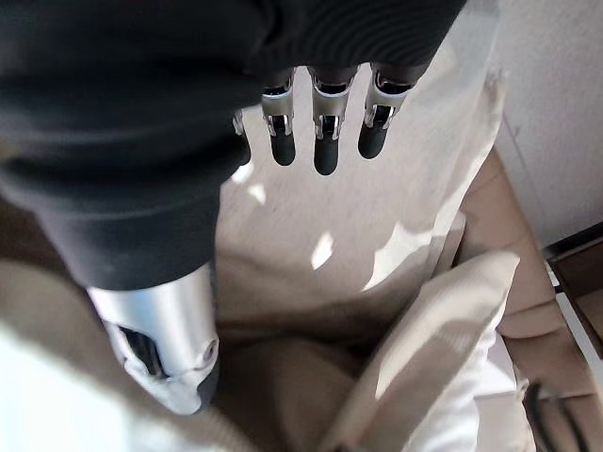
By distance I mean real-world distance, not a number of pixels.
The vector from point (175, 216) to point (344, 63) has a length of 59 mm.
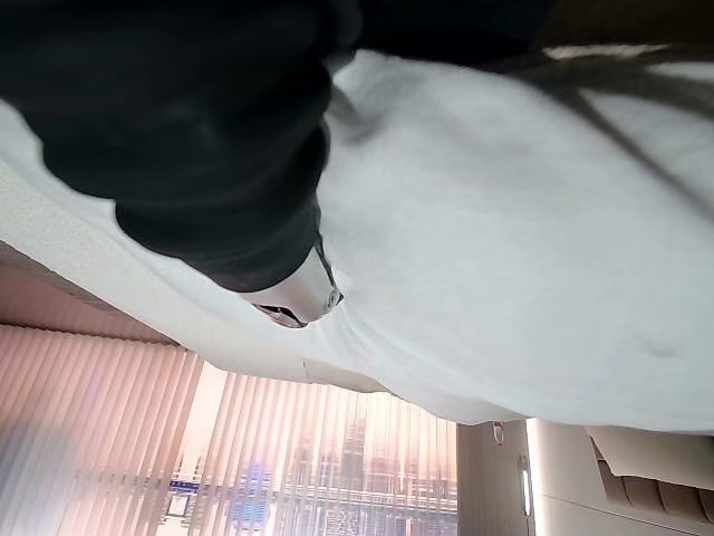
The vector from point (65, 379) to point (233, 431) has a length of 932 mm.
